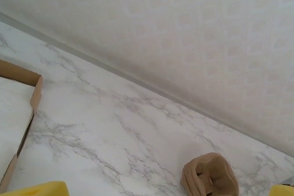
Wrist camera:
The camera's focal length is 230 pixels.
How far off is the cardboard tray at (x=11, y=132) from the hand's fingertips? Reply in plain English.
The separation between the fingertips and the cardboard tray at (x=11, y=132) measures 34.7 cm.
